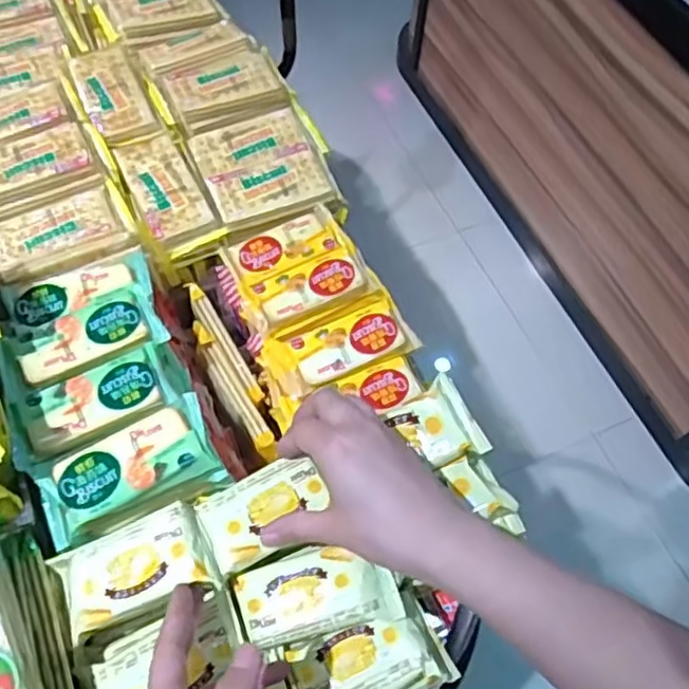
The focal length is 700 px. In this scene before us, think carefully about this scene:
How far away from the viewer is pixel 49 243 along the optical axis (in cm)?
57.2

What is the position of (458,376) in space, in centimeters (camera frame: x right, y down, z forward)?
(27.2, 7.7, 167.1)

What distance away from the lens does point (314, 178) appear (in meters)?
0.634

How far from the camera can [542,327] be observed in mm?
1782

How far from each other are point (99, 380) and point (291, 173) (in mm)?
267

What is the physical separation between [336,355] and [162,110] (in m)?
0.311

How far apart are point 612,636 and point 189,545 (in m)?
0.243

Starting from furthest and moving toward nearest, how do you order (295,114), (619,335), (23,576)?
(619,335)
(295,114)
(23,576)

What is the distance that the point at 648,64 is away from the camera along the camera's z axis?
1231 mm

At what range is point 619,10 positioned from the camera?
125.9 centimetres

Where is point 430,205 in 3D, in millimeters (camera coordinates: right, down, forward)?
(229, -369, 1850)

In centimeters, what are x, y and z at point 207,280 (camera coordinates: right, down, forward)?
(-12.6, -5.9, 64.0)

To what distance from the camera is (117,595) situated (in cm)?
42.1

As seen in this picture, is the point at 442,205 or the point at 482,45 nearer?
the point at 482,45

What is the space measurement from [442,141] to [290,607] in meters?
1.816

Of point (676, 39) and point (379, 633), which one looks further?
point (676, 39)

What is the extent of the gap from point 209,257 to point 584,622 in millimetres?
429

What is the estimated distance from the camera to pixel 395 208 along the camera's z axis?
1863 millimetres

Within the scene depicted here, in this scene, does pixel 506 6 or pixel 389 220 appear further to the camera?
pixel 389 220

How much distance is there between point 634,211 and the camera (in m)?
1.394

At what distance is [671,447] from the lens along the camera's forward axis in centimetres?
152.0

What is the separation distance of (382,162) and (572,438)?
912mm

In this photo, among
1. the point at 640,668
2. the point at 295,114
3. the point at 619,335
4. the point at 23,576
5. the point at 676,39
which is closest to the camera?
the point at 640,668
